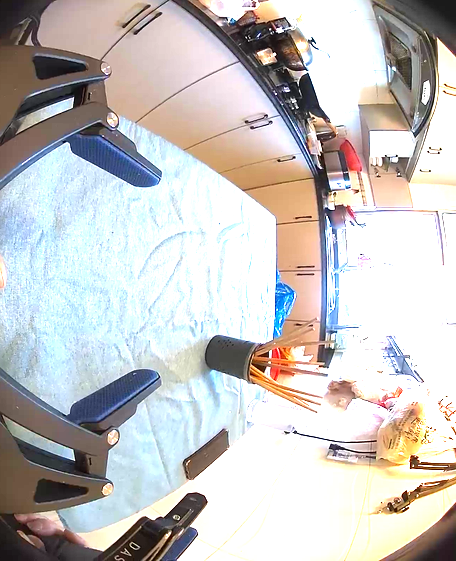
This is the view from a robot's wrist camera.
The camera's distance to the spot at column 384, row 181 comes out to 1486 mm.
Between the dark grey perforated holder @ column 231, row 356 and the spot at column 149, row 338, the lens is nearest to the spot at column 149, row 338.
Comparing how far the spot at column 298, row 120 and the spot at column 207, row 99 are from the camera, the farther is the spot at column 298, row 120.
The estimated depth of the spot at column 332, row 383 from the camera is 979 mm.
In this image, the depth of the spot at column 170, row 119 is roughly 867 mm.
